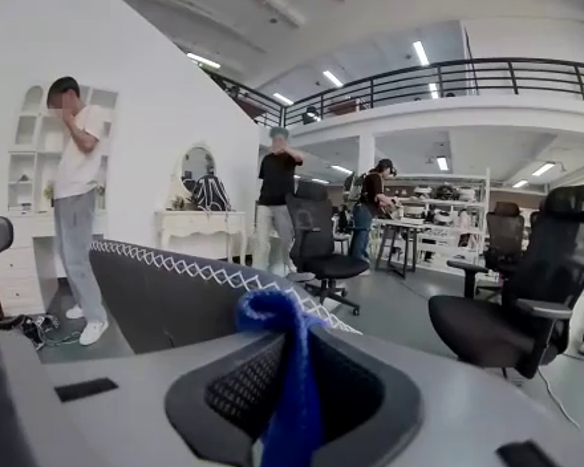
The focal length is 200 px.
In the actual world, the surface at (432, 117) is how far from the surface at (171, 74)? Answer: 151.1 in
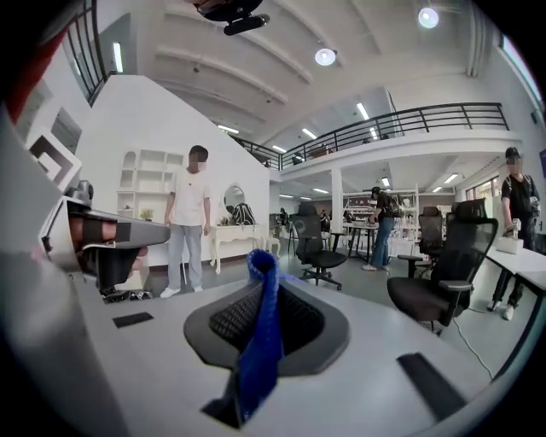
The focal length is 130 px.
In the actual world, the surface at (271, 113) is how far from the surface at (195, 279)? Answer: 305.5 in
